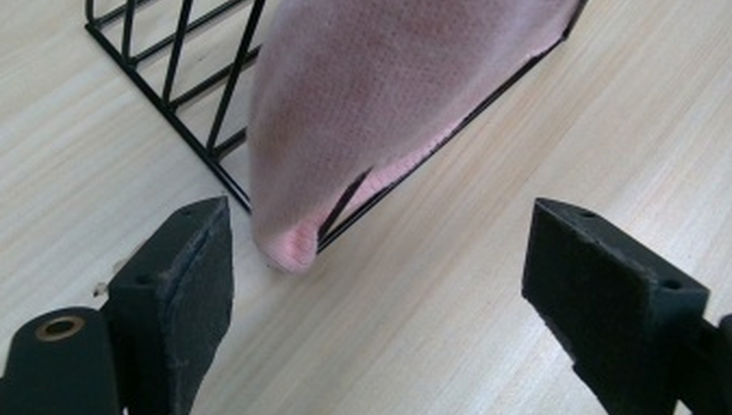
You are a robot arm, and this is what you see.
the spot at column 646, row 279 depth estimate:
7.3 centimetres
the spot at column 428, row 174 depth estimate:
22.2 centimetres
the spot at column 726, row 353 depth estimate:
6.4 centimetres
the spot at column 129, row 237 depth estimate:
19.0 centimetres
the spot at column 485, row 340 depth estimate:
19.8 centimetres
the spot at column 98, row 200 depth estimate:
19.3 centimetres
